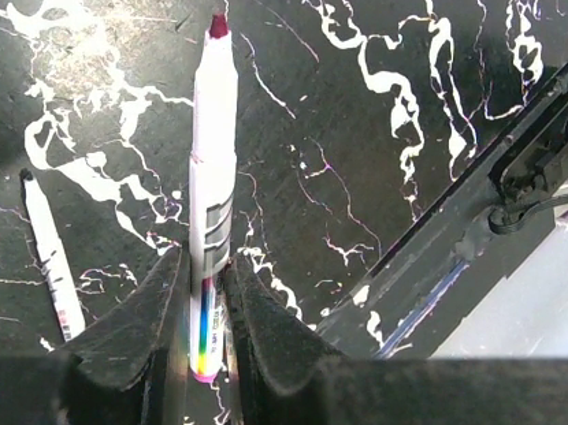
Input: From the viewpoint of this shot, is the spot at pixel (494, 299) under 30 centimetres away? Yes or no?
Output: No
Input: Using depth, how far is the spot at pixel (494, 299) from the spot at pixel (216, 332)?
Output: Approx. 38.0 centimetres
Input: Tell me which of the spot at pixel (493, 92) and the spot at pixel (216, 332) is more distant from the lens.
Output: The spot at pixel (493, 92)
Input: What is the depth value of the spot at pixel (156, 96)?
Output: Approx. 22.0 centimetres
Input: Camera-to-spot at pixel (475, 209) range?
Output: Approx. 40.1 centimetres
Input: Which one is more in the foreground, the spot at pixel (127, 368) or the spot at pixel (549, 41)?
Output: The spot at pixel (127, 368)
